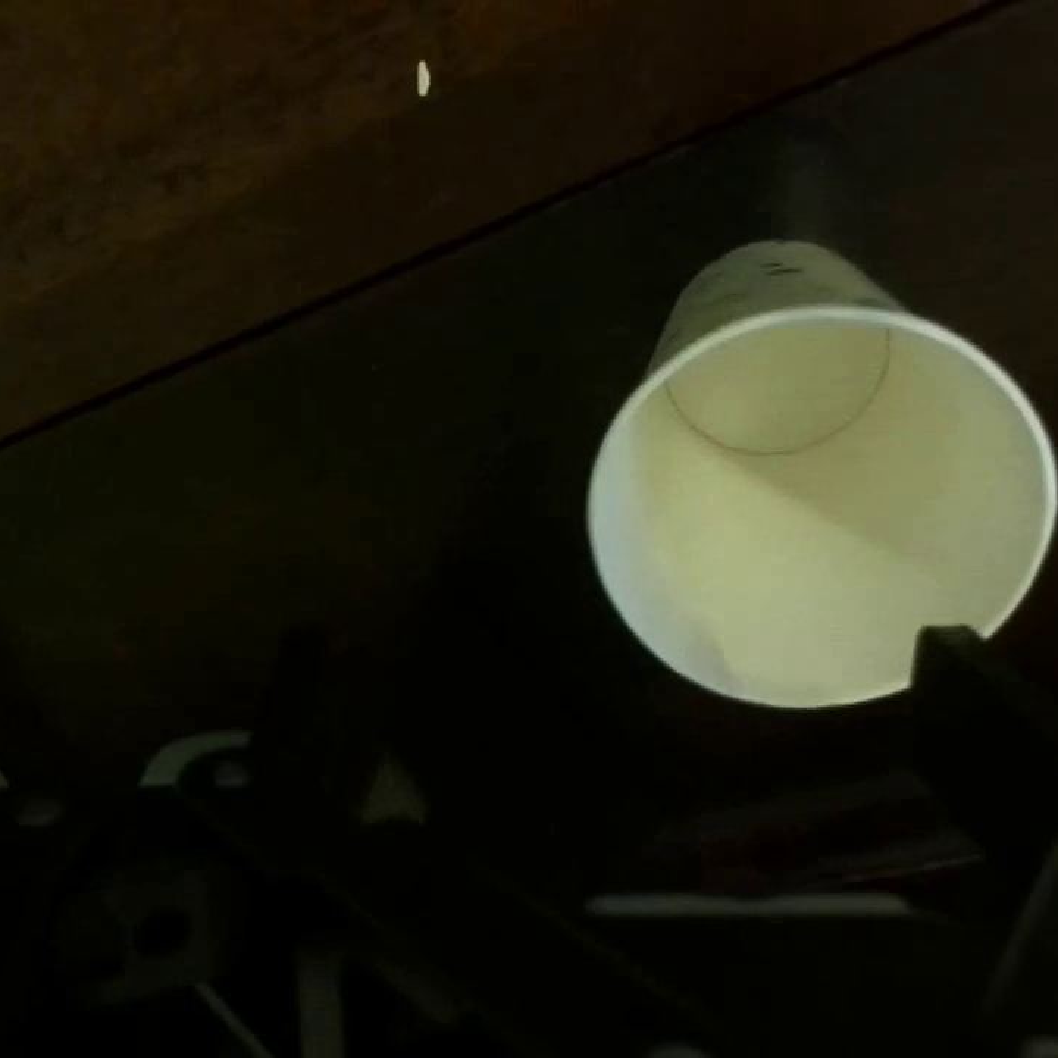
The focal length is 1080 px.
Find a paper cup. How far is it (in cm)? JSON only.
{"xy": [826, 479], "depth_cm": 30.3}
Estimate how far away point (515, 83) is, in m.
0.29
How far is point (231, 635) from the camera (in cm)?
40.4
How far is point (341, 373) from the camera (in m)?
0.34
